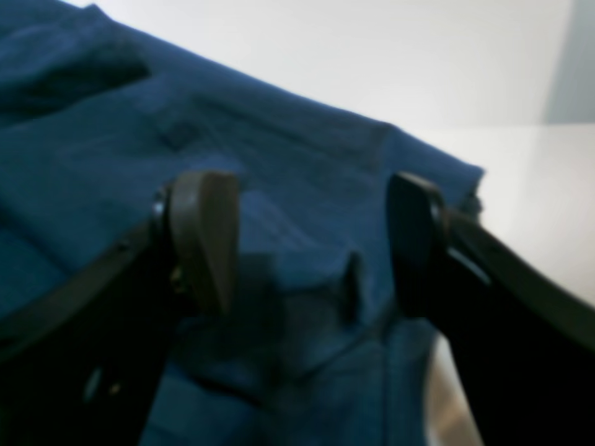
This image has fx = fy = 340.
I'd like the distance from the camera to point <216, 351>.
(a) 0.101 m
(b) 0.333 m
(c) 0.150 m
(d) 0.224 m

(c) 0.150 m

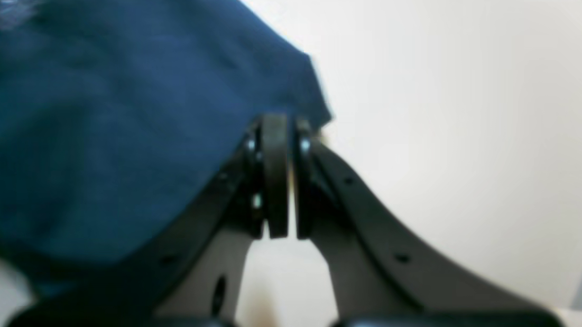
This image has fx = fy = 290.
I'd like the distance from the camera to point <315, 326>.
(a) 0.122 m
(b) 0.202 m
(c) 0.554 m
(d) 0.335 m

(b) 0.202 m

